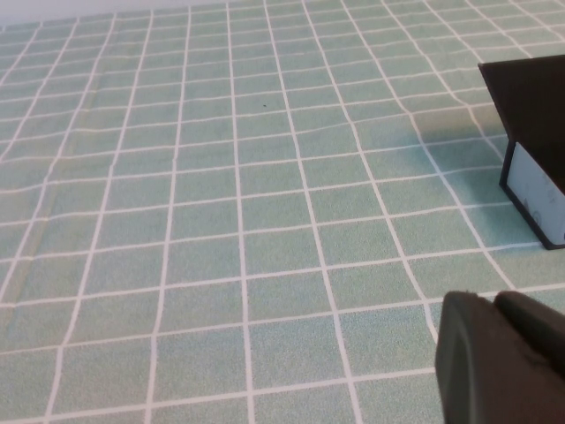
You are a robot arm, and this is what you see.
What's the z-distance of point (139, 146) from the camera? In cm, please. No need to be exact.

45 centimeters

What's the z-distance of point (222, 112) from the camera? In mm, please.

480 millimeters

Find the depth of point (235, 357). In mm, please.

275 millimeters

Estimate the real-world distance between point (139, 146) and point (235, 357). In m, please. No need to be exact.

0.24 meters

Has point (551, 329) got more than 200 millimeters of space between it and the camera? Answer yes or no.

no

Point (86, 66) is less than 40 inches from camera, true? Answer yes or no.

yes

